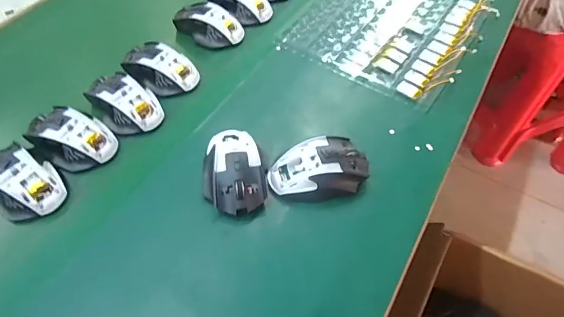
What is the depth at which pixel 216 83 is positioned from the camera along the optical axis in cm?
58.7

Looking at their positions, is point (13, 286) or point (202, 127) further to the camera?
point (202, 127)

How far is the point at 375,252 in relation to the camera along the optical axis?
46.9 centimetres

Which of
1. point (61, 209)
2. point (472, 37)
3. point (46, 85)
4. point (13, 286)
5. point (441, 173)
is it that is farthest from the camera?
point (46, 85)

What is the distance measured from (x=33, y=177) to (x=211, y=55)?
30.9 centimetres

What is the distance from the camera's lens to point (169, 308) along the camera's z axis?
15.16 inches

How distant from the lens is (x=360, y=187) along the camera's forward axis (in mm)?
481

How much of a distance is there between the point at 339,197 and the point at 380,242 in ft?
0.231

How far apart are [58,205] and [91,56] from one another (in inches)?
35.80

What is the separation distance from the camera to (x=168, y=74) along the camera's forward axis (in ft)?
1.802

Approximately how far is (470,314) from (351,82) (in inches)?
27.21

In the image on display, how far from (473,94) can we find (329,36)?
226 millimetres

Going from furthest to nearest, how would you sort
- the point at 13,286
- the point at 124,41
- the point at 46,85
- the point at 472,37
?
1. the point at 124,41
2. the point at 46,85
3. the point at 472,37
4. the point at 13,286

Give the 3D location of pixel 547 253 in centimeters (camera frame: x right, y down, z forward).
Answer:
(85.2, 30.8, 133.7)

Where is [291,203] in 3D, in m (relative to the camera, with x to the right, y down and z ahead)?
(0.011, 0.051, 0.466)

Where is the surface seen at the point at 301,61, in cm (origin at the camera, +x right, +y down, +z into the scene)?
(2.8, -14.4, 60.9)

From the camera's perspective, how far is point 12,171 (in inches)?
17.05

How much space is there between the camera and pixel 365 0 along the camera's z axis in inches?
27.94

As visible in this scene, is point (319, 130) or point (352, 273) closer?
point (352, 273)

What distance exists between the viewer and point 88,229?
0.428 metres

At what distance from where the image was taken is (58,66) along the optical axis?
3.645 feet

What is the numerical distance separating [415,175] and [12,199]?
46.2 centimetres

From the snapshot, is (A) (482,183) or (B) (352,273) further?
(A) (482,183)
